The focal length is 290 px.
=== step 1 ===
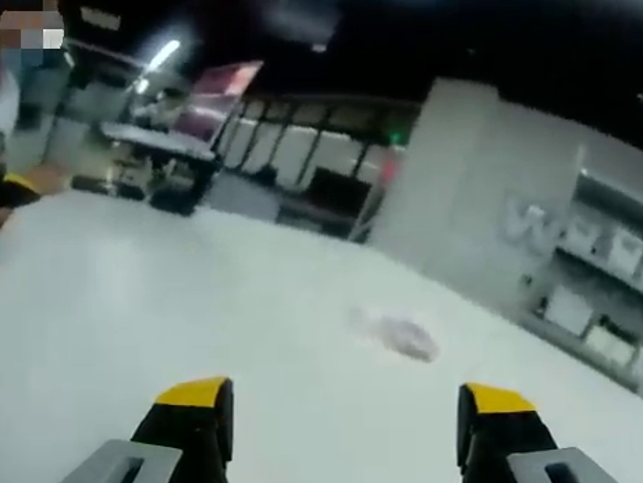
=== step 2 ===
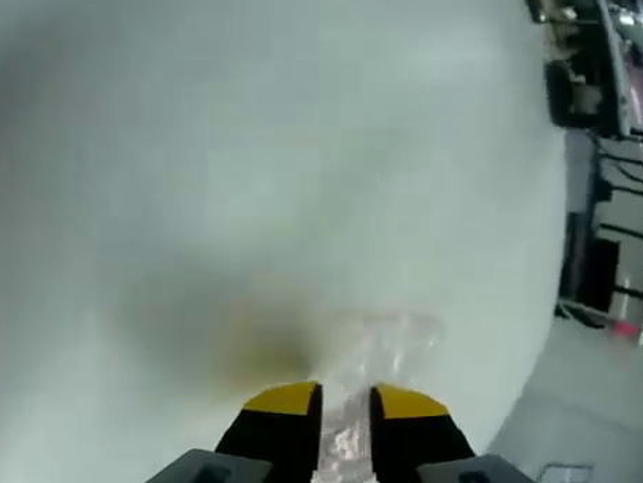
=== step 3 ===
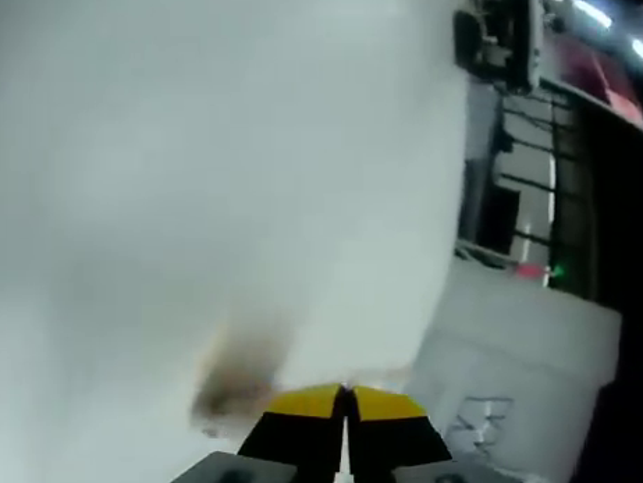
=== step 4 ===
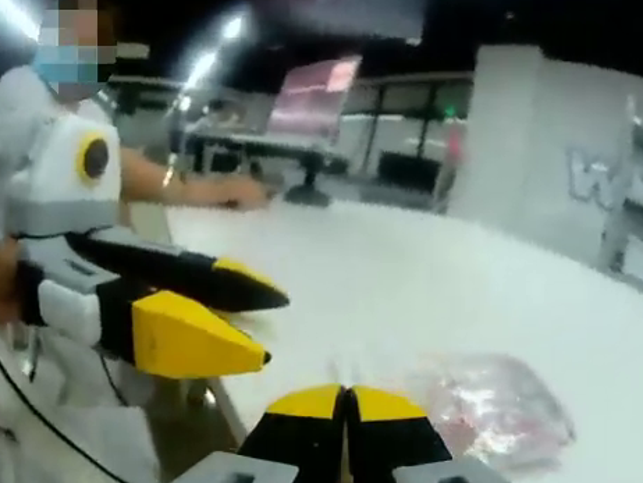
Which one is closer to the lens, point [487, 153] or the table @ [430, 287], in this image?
The table @ [430, 287].

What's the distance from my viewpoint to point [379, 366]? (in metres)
0.15 m.

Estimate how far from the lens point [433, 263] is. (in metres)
0.38 m.

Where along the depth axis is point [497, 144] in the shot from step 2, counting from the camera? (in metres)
0.20 m.

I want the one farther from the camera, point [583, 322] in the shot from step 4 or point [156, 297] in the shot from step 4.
Point [583, 322] in the shot from step 4.

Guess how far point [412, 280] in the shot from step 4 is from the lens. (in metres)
0.30 m.

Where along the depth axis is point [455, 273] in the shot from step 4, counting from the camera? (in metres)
0.36 m.

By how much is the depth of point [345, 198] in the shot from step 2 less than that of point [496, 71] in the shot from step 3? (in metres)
0.37 m.

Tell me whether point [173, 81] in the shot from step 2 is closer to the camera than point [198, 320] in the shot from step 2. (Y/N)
Y.

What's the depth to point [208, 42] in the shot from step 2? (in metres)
0.07 m.

